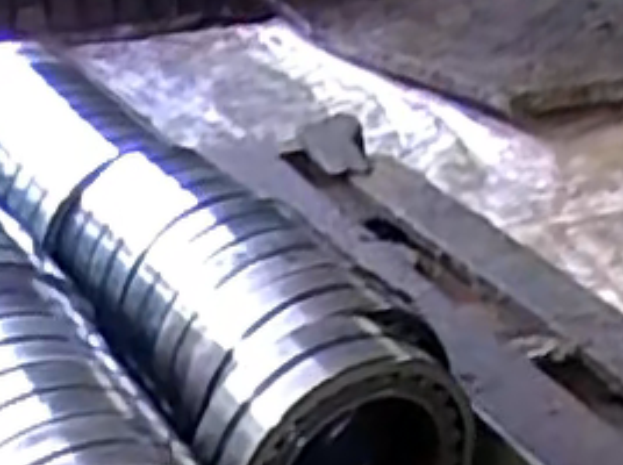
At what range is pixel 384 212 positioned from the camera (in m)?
1.60

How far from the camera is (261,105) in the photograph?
7.386ft

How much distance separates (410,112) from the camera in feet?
7.23

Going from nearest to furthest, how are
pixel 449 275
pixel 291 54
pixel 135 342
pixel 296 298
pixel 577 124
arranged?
pixel 296 298 < pixel 135 342 < pixel 449 275 < pixel 577 124 < pixel 291 54

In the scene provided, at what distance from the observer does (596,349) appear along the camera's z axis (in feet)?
4.44

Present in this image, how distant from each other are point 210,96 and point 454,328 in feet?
3.36

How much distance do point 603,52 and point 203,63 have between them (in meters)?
0.83

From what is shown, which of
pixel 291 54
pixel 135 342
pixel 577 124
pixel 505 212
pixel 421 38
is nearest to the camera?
pixel 135 342

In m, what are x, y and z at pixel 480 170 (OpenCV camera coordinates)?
(0.250, -0.091, 2.021)

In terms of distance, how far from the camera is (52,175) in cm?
131.3

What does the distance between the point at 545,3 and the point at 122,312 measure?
1.96 meters

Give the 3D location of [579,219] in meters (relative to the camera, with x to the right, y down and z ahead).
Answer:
(0.367, -0.017, 1.871)

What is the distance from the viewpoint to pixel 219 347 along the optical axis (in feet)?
3.36

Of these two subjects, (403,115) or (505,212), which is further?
(403,115)

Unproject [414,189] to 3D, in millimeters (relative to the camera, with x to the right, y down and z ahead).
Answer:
(127, -53, 1668)

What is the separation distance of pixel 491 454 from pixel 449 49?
70.79 inches

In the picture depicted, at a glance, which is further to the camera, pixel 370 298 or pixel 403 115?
pixel 403 115

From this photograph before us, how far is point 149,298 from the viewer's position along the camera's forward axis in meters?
1.11

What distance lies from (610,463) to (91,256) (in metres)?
0.49

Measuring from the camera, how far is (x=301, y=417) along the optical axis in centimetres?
90.6

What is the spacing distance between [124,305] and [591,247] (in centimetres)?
85.3

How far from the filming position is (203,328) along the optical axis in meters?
1.04
